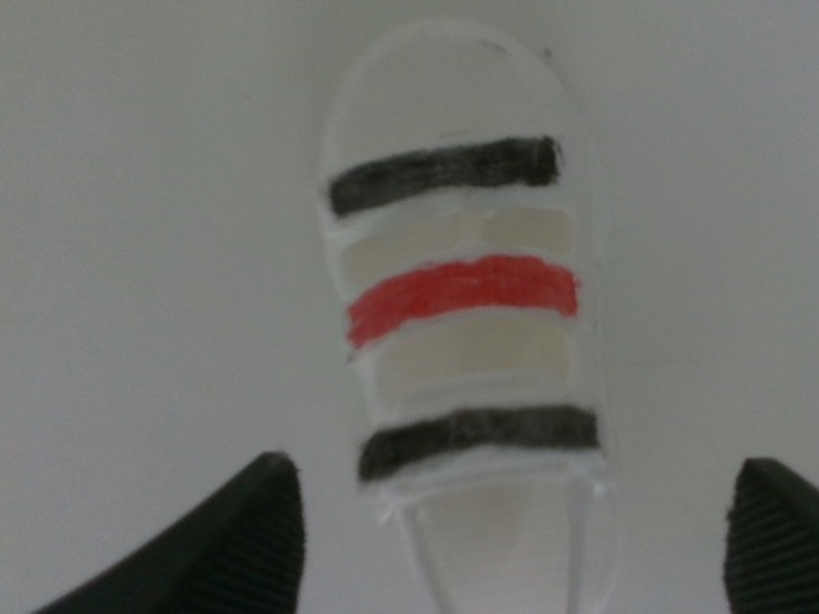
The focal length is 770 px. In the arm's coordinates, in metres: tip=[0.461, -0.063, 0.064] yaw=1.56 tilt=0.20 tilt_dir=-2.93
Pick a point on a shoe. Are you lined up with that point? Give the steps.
Shoe: at (464, 324)
Going straight down, the gripper lands at: (509, 437)
Gap right in the image: about -0.009 m
Gap up in the image: about 0.023 m
Image right, in the arm's axes = (cos(yaw), sin(yaw)) = (cos(1.56), sin(1.56)) = (0.011, 1.000)
Image up, in the arm's axes = (-sin(yaw), cos(yaw)) = (-1.000, 0.011)
Move = gap right * image right + gap up * image up = -0.009 * (0.011, 1.000) + 0.023 * (-1.000, 0.011) = (-0.023, -0.009) m
Target = tip + move = (0.461, -0.063) + (-0.023, -0.009) = (0.438, -0.072) m
Distance to move = sqrt((-0.023)^2 + (-0.009)^2) = 0.025 m
Lined up (within 0.02 m)? 0.025 >= 0.02, so no
